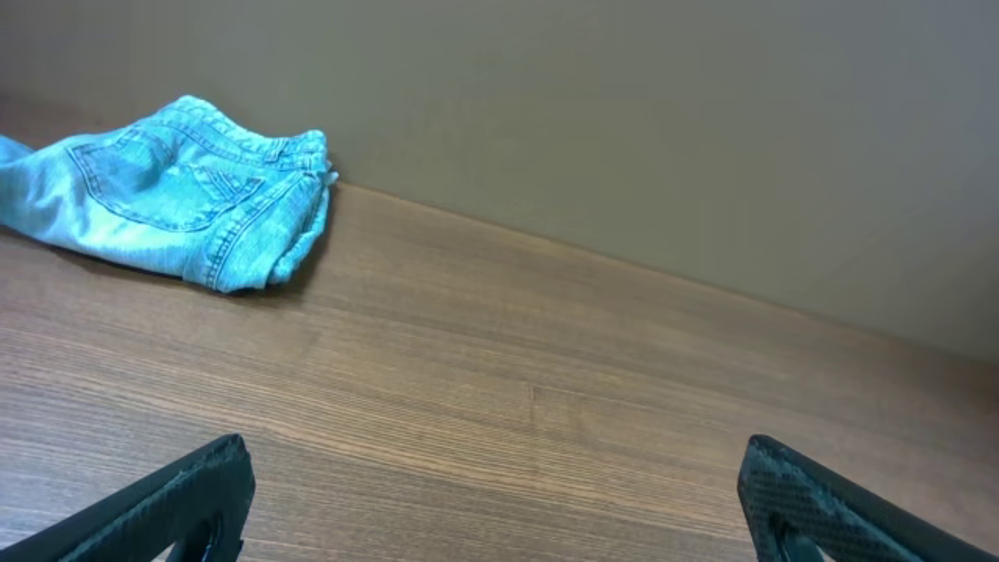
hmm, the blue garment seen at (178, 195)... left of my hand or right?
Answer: left
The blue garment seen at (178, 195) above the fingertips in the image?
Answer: yes
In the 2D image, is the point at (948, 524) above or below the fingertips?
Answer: below
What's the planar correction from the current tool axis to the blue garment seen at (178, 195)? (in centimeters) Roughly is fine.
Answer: left: 27; down: 5
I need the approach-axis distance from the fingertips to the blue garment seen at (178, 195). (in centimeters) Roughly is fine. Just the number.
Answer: 34
